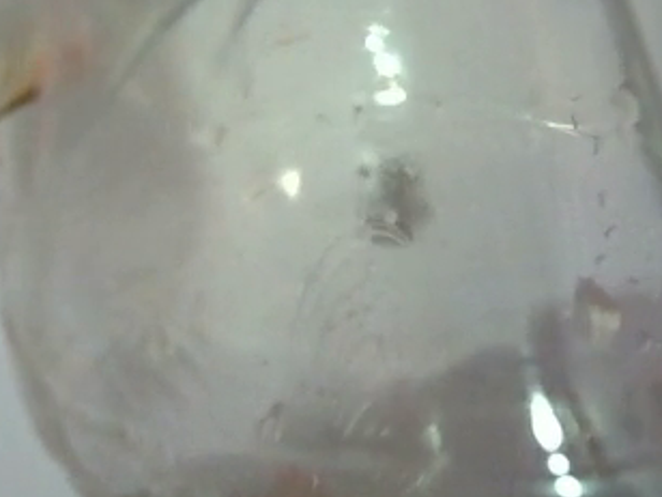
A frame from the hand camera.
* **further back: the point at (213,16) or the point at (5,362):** the point at (5,362)
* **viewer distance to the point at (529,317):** 208mm
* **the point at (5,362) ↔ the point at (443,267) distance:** 256mm
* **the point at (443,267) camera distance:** 209mm
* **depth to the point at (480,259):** 211mm
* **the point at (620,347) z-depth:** 209mm
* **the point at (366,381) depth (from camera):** 196mm
